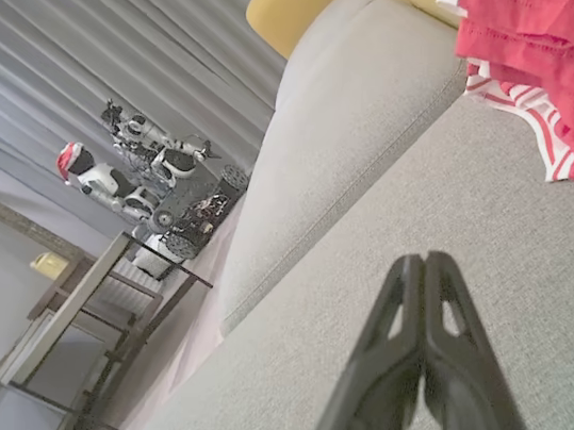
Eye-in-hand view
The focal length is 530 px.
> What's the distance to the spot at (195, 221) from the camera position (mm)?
3618mm from the camera.
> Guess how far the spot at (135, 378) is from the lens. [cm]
The depth is 270cm.
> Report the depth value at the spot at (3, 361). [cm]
The camera is 299cm from the spot at (3, 361).
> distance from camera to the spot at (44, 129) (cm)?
I'd say 417cm.
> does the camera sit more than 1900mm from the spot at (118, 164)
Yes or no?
Yes
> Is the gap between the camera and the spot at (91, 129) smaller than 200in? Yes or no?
Yes
